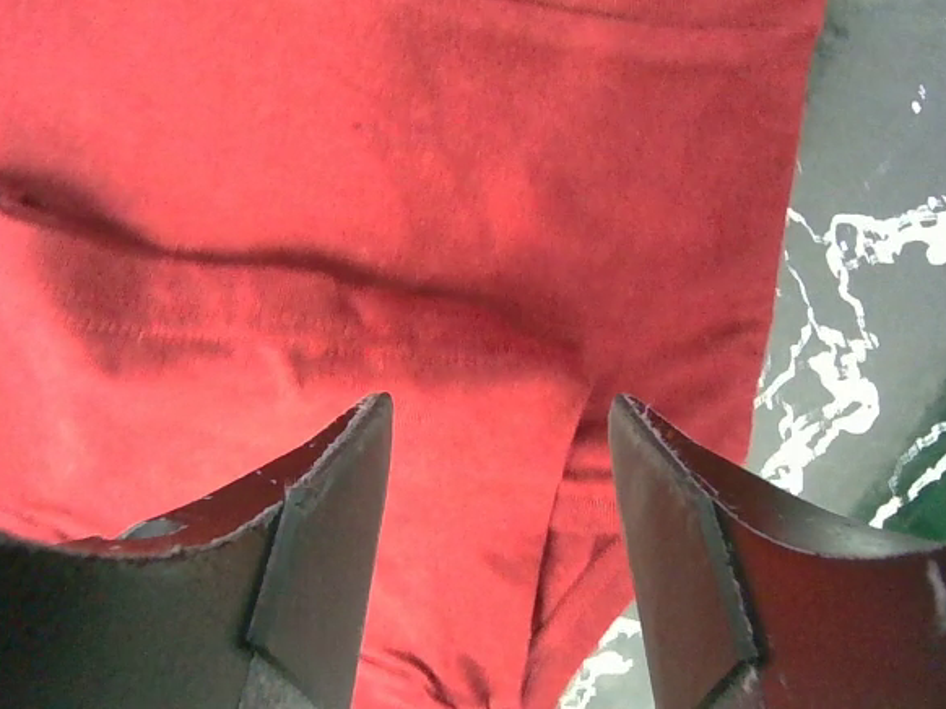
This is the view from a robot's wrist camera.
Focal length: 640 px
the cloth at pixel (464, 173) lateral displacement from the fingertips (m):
left 0.009
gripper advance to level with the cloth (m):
0.056
